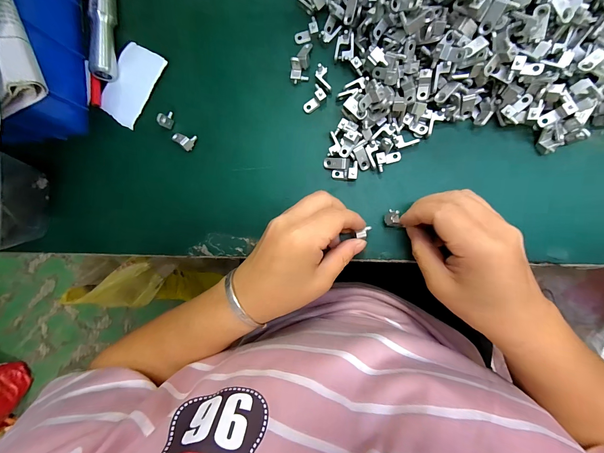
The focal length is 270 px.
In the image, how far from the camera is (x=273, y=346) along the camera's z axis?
0.220 meters

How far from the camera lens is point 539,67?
8.45 inches

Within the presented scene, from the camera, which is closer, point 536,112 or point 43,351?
point 536,112

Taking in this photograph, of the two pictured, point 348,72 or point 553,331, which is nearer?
point 553,331

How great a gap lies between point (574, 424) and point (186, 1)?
50.0cm

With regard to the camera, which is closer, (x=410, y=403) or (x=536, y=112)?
(x=410, y=403)

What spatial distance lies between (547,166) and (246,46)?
30.4 centimetres

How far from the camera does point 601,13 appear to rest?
0.216 meters

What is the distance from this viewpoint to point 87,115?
0.293 metres

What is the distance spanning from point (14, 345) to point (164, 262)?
4.619ft

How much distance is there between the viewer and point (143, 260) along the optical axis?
0.559 metres

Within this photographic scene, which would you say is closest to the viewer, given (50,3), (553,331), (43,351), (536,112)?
(553,331)

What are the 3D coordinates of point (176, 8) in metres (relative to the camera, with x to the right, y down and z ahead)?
(-0.131, -0.229, 0.287)

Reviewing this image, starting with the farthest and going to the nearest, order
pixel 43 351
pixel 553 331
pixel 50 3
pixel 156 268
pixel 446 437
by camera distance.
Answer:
1. pixel 43 351
2. pixel 156 268
3. pixel 50 3
4. pixel 553 331
5. pixel 446 437

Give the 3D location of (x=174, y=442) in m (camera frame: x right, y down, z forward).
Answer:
(-0.070, 0.118, 0.151)

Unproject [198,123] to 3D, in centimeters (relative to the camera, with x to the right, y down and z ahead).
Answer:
(-10.7, -10.6, 28.4)

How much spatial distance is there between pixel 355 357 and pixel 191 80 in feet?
1.003

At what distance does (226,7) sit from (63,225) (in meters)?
0.295

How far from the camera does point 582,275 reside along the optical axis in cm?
49.5

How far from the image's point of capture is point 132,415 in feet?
0.542

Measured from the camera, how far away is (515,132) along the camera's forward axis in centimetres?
24.5

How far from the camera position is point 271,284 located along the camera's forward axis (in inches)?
8.06

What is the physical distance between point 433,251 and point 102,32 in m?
0.377
